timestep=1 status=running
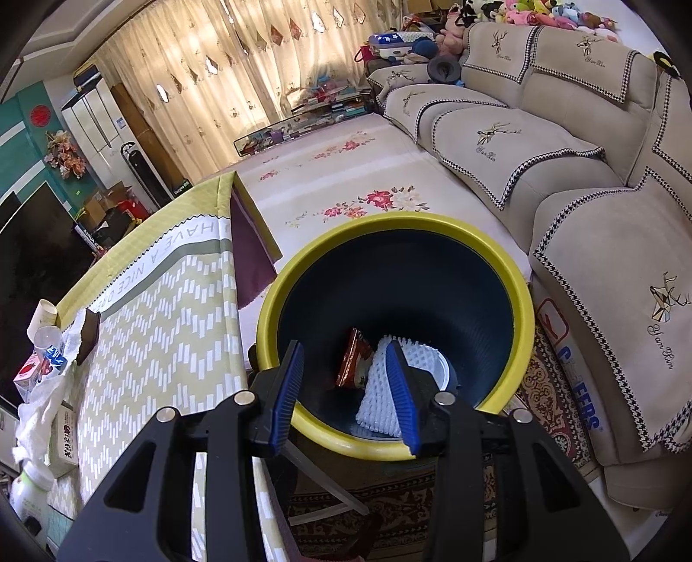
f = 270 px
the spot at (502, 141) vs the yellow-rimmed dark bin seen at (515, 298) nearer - the yellow-rimmed dark bin seen at (515, 298)
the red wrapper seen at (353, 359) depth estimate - 14 inches
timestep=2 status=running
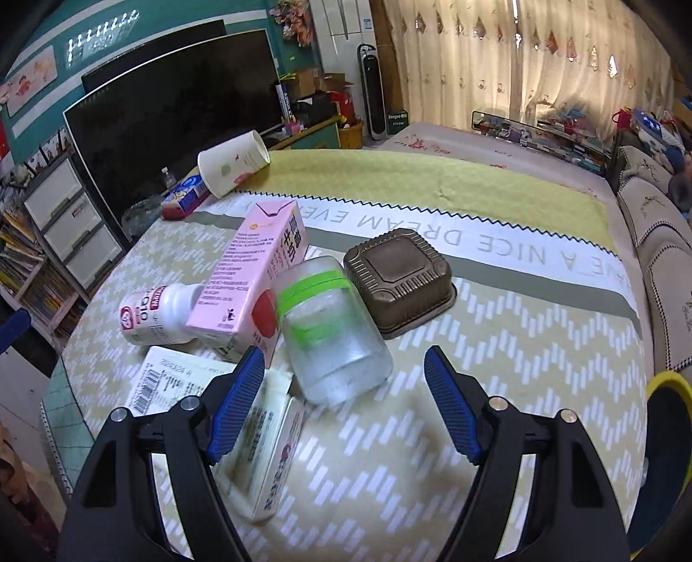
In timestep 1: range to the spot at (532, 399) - 25 inches
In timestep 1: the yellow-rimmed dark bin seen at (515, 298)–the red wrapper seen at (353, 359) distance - 9 inches
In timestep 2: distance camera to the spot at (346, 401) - 6 inches
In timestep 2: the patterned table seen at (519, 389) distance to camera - 5 inches
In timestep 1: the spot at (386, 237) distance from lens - 11 inches
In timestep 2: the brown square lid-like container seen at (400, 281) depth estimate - 6 inches
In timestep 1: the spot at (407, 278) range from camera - 12 inches
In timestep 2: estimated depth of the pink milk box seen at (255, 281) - 6 inches
